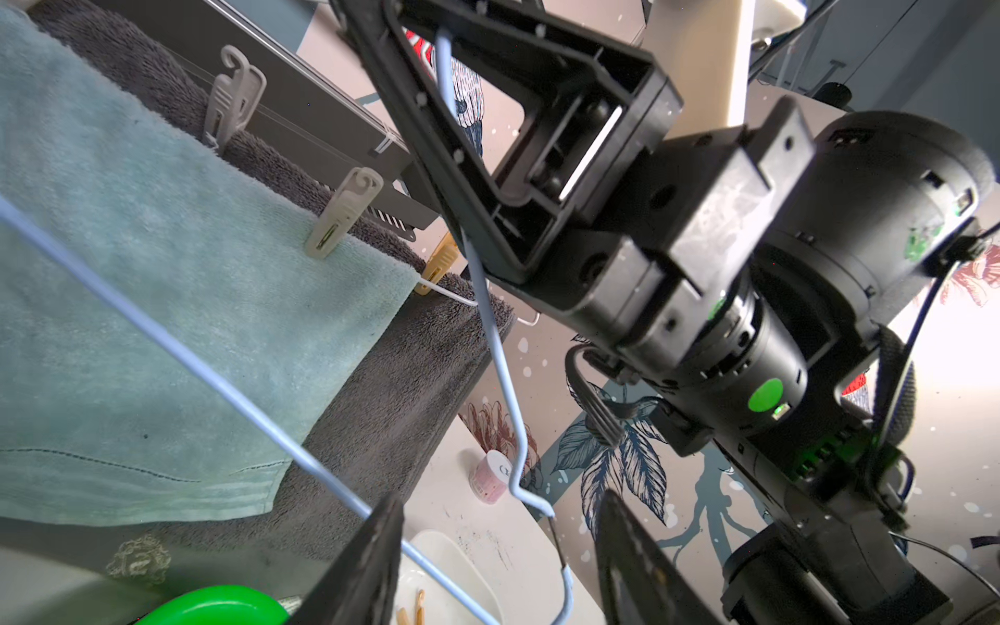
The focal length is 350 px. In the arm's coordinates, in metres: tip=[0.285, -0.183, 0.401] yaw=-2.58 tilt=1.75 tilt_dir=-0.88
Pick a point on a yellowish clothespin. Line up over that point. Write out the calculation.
Yellowish clothespin: pixel (359, 187)
Where the gripper would land: (498, 504)
Gap right in the picture ≈ -0.108 m
Gap up in the picture ≈ 0.113 m
Picture right, in the arm's axes = (cos(yaw), sin(yaw)) = (cos(-2.58), sin(-2.58)) = (-0.846, -0.533)
Picture up, in the arm's axes = (-sin(yaw), cos(yaw)) = (0.533, -0.846)
Move = gap right · picture right + gap up · picture up = -0.108 · (-0.846, -0.533) + 0.113 · (0.533, -0.846) = (0.152, -0.038) m
Target = tip + move = (0.285, -0.183) + (0.152, -0.038) = (0.437, -0.221) m
Length of the move = √(0.152² + (-0.038)²) = 0.157 m
Lined up to begin with (within 0.02 m)? 0.157 ≥ 0.02, so no
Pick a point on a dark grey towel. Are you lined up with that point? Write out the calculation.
Dark grey towel: pixel (376, 435)
Where the gripper would land: (498, 504)
Gap right in the picture ≈ -0.021 m
Gap up in the picture ≈ 0.203 m
Picture right, in the arm's axes = (cos(yaw), sin(yaw)) = (cos(-2.58), sin(-2.58)) = (-0.846, -0.533)
Picture up, in the arm's axes = (-sin(yaw), cos(yaw)) = (0.533, -0.846)
Move = gap right · picture right + gap up · picture up = -0.021 · (-0.846, -0.533) + 0.203 · (0.533, -0.846) = (0.126, -0.161) m
Target = tip + move = (0.285, -0.183) + (0.126, -0.161) = (0.411, -0.344) m
Length of the move = √(0.126² + (-0.161)²) = 0.204 m
Lined up (within 0.02 m)? 0.204 ≥ 0.02, so no
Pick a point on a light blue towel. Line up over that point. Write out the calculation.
Light blue towel: pixel (123, 446)
Where the gripper would land: (498, 504)
Gap right in the picture ≈ -0.160 m
Gap up in the picture ≈ 0.128 m
Picture right, in the arm's axes = (cos(yaw), sin(yaw)) = (cos(-2.58), sin(-2.58)) = (-0.846, -0.533)
Picture up, in the arm's axes = (-sin(yaw), cos(yaw)) = (0.533, -0.846)
Move = gap right · picture right + gap up · picture up = -0.160 · (-0.846, -0.533) + 0.128 · (0.533, -0.846) = (0.204, -0.023) m
Target = tip + move = (0.285, -0.183) + (0.204, -0.023) = (0.489, -0.206) m
Length of the move = √(0.204² + (-0.023)²) = 0.205 m
Lined up to begin with (within 0.02 m)? 0.205 ≥ 0.02, so no
